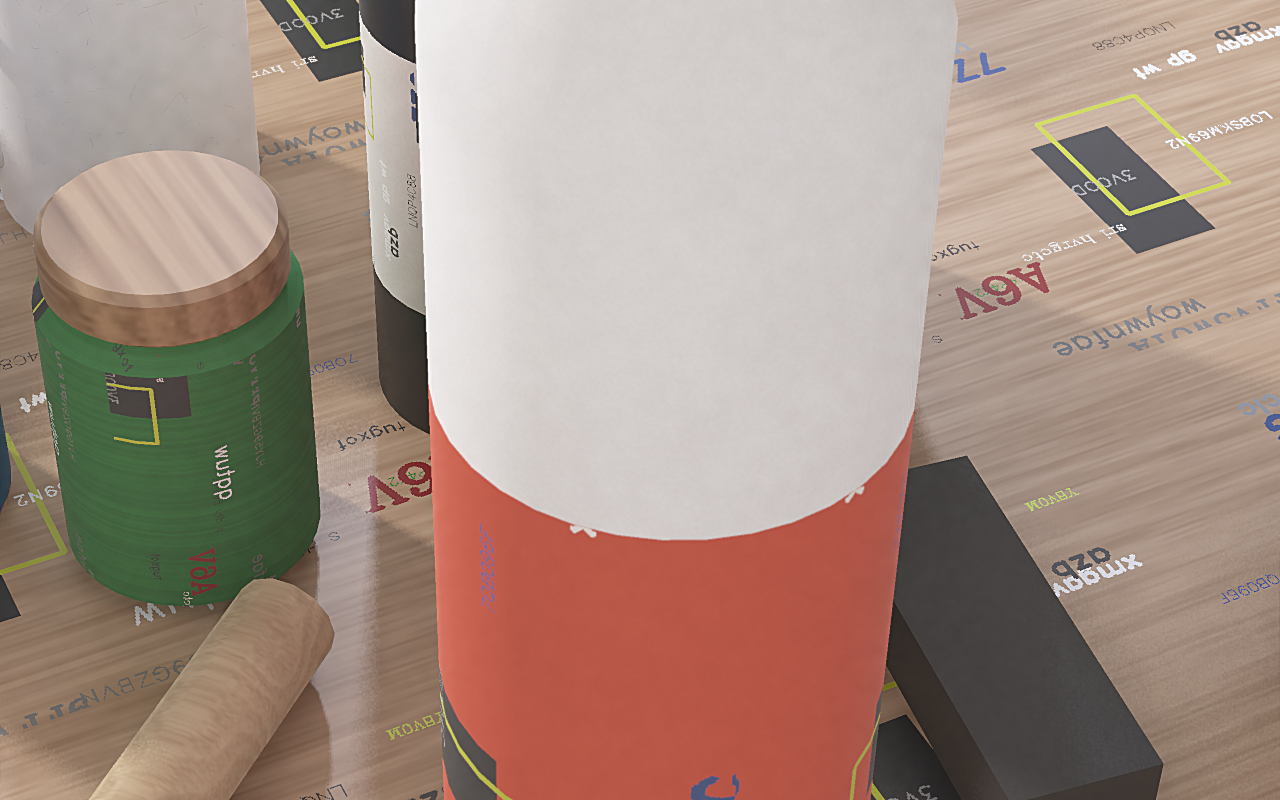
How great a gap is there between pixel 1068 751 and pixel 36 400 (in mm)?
285

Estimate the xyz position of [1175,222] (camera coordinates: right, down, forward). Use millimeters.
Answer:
(152, -50, 798)

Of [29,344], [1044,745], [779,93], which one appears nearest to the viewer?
[779,93]

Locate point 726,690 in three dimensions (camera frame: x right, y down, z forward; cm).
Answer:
(1.5, 5.2, 50.2)

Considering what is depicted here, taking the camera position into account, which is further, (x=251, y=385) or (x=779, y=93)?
(x=251, y=385)

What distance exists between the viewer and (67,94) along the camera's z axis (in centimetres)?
74.2

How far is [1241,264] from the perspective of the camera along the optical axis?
2.572 feet

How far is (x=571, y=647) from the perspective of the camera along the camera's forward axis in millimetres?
498

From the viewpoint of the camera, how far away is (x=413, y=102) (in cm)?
65.6

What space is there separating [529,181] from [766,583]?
0.302 feet

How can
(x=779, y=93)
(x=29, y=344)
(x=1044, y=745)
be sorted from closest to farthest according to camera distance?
(x=779, y=93) < (x=1044, y=745) < (x=29, y=344)

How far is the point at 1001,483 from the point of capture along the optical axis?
71.5 cm

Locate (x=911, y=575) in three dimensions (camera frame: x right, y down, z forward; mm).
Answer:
(63, 41, 658)

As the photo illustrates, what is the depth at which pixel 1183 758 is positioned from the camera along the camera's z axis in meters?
0.65

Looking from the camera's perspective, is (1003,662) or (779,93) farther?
(1003,662)

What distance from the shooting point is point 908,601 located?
2.139ft

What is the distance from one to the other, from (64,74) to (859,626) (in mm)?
320

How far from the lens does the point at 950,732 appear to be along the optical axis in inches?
24.95

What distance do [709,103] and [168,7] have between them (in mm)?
341

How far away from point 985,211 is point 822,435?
342 millimetres

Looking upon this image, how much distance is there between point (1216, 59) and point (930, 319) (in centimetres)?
15.9

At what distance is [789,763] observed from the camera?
523 millimetres
